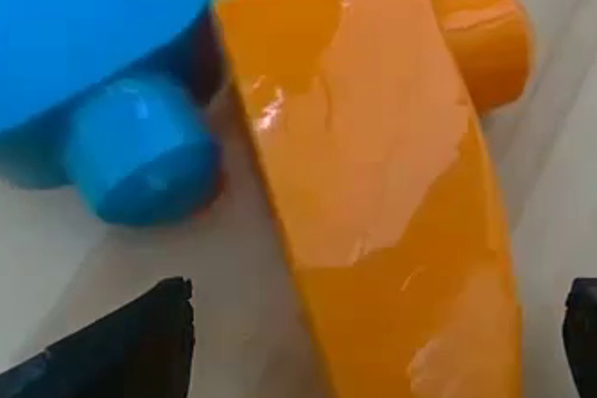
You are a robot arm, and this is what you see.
<question>If a pan meant to centre the blue block at (45, 34) went the right way but far too far, which edge of the view would the blue block at (45, 34) drift toward, left or right?
A) right
B) left</question>
<answer>A</answer>
<question>To shift the view from the blue block at (45, 34) toward the orange wedge block at (382, 226), should the camera pan right or left?
A) right
B) left</question>
<answer>A</answer>
<question>Were the photo printed and hung upside down on a wall, which of the blue block at (45, 34) or the orange wedge block at (382, 226) would be seen nearer the floor?
A) the orange wedge block
B) the blue block</question>
<answer>B</answer>
